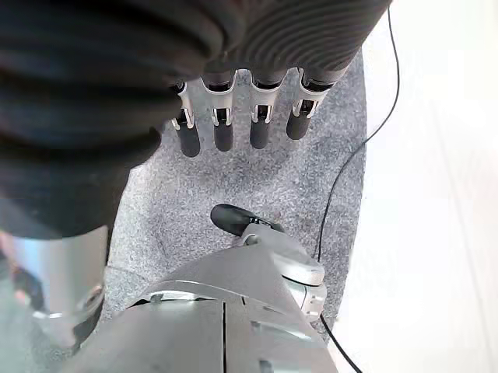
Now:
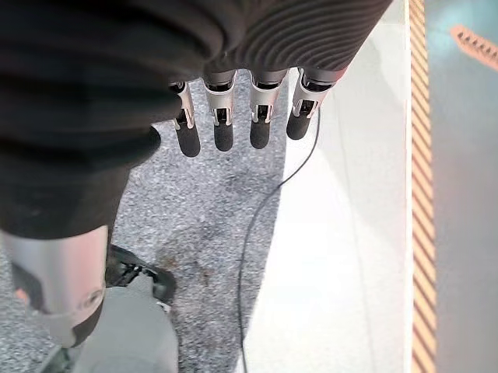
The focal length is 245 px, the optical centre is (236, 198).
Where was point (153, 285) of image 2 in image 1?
[270, 231]
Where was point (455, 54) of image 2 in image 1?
out of view
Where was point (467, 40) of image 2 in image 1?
out of view
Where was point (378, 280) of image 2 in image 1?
out of view
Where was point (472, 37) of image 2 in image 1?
out of view
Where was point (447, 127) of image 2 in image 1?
out of view
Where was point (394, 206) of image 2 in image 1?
out of view
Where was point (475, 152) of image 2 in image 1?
out of view
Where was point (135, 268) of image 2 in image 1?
[256, 220]
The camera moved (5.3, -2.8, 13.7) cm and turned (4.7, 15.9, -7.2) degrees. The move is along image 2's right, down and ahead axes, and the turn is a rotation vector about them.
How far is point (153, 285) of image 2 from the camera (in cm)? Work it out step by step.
Match in image 1: (270, 231)
Lens distortion: small
With the camera's turn undone = (270, 231) rotated by (-4.7, -15.9, 7.2) degrees = (196, 252)
Shift in x = 196 - 153 = 43 px
Pixels from centre = 196 - 236 = -40 px
Depth = (focal length * move right - pixels from centre * move ahead) / shift = (245 * 5.3 - (-40) * 13.7) / 43 = (1298.5 - (-548)) / 43 = 1846.5 / 43 = 42.9 cm
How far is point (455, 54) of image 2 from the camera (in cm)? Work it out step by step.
Match in image 1: out of view, so can't triangulate
Depth ~ 95.8 cm
